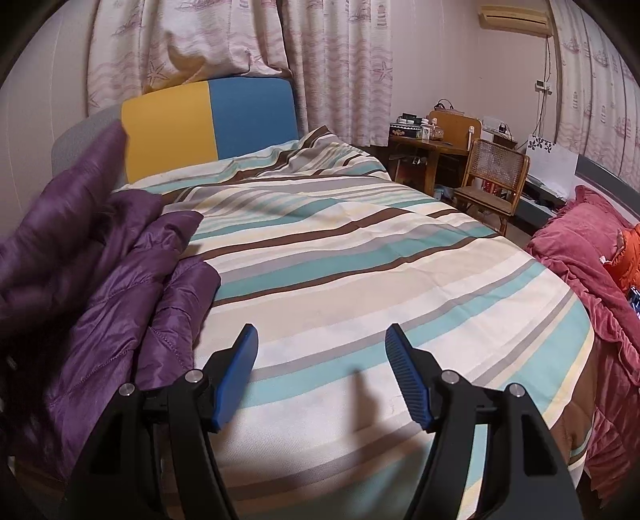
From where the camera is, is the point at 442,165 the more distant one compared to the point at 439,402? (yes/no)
Yes.

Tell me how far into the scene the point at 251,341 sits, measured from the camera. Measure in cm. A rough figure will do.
11

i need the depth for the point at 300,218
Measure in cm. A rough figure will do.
34

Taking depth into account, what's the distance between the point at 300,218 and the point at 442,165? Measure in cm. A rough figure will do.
153

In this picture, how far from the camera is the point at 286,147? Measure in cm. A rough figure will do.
94

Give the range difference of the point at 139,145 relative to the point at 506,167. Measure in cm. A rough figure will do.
-53

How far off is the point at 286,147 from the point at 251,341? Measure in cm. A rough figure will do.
100

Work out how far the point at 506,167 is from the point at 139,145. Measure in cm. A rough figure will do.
201

